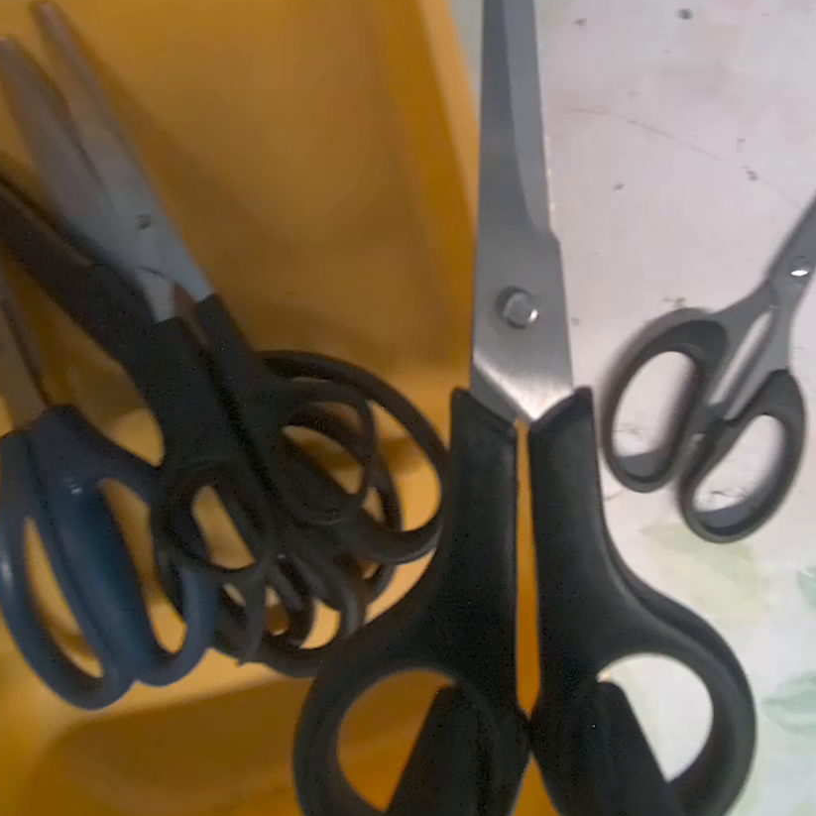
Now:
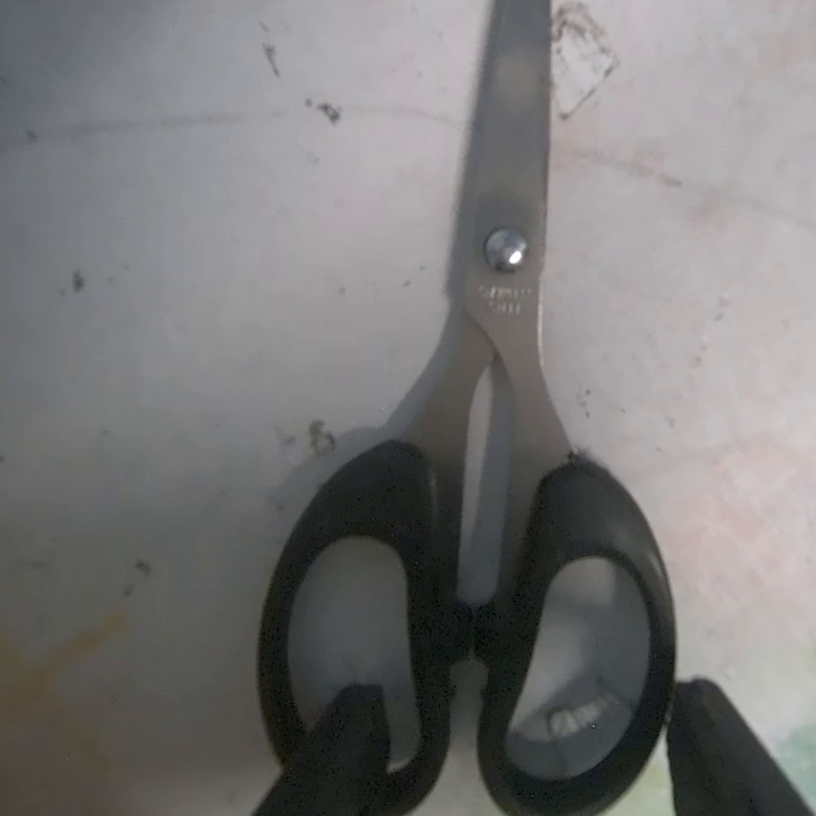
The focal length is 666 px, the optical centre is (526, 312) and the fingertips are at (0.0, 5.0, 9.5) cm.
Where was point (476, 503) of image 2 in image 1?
[738, 366]
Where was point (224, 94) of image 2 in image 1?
[714, 146]
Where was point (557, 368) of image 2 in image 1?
[796, 329]
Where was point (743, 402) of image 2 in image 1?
out of view
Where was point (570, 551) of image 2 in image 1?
[769, 411]
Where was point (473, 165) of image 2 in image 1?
[799, 228]
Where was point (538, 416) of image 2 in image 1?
[781, 345]
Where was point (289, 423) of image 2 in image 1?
[669, 291]
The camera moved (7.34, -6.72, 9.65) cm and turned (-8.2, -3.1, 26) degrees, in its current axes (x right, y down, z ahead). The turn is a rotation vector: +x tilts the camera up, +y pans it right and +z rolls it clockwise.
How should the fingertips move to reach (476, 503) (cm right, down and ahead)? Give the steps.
Same point in image 1: (738, 366)
Lens distortion: small
Corrected for the turn = (738, 366) rotated by (8.2, 3.1, -26) degrees = (760, 164)
Shift in y = 164 - 503 = -339 px
Pixels from centre = 164 - 312 = -148 px
Depth = (focal length * move down - pixels from centre * move ahead) / shift = (666 * (-6.72) - (-148) * 9.65) / (-339) = (-4475.52 - (-1428.2)) / (-339) = -3047.32 / (-339) = 9.0 cm
Right of the camera ≈ -0.7 cm
Down from the camera ≈ 2.4 cm
Offset = (right, down, depth) - fingertips = (-0.7, 2.4, 9.0) - (0.0, 5.0, 9.5) = (-0.7, -2.6, -0.5) cm
Is that point where the fingertips would close? no
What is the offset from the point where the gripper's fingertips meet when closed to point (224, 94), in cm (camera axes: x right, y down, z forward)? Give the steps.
Same point in image 1: (714, 146)
Lens distortion: small
Corrected for the turn = (714, 146) rotated by (8.2, 3.1, -26) degrees = (643, -40)
Shift in x = 643 - 224 = 419 px
Pixels from centre = 643 - 526 = 117 px
Depth = (focal length * move right - pixels from centre * move ahead) / shift = (666 * 7.34 - 117 * 9.65) / 419 = (4888.44 - 1129.05) / 419 = 3759.39 / 419 = 9.0 cm
Right of the camera = (x - centre x) * depth / focal length = (224 - 526) * 9.0 / 666 = -4.1 cm
Down from the camera = (y - centre y) * depth / focal length = (94 - 312) * 9.0 / 666 = -2.9 cm
Offset = (right, down, depth) - fingertips = (-4.1, -2.9, 9.0) - (0.0, 5.0, 9.5) = (-4.1, -7.9, -0.5) cm
Is that point where the fingertips would close? no
